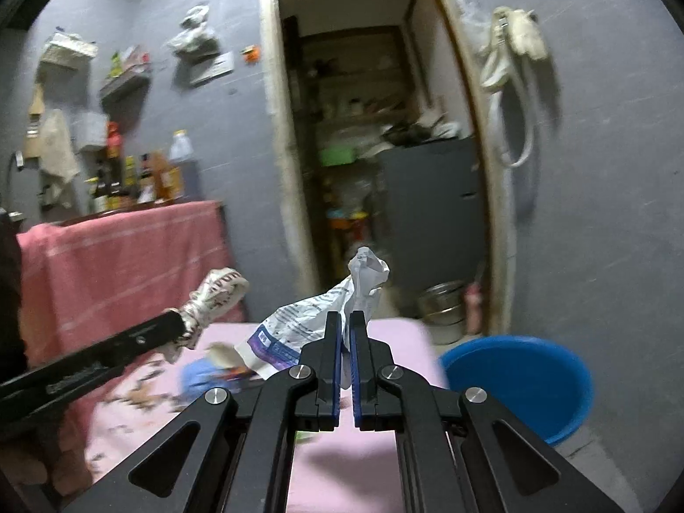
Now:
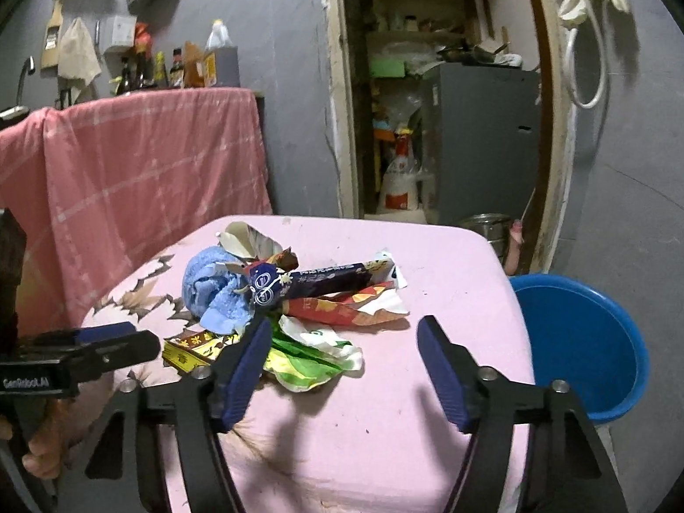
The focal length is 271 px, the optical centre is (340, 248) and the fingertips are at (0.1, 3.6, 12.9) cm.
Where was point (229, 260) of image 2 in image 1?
[216, 371]
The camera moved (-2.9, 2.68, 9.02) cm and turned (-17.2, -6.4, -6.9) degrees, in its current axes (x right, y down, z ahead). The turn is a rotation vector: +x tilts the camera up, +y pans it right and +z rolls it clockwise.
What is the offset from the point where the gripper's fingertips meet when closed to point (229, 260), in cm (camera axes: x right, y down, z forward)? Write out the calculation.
In image 1: (216, 371)
Lens distortion: too large to triangulate
Depth by eye ≈ 19.9 cm
Right of the camera ≈ -8.7 cm
Down from the camera ≈ 0.9 cm
Offset = (right, down, depth) − fingertips = (-8.7, 0.9, 19.9) − (0.1, 3.6, 12.9) = (-8.8, -2.7, 7.0) cm
Is that point where the fingertips would close? no
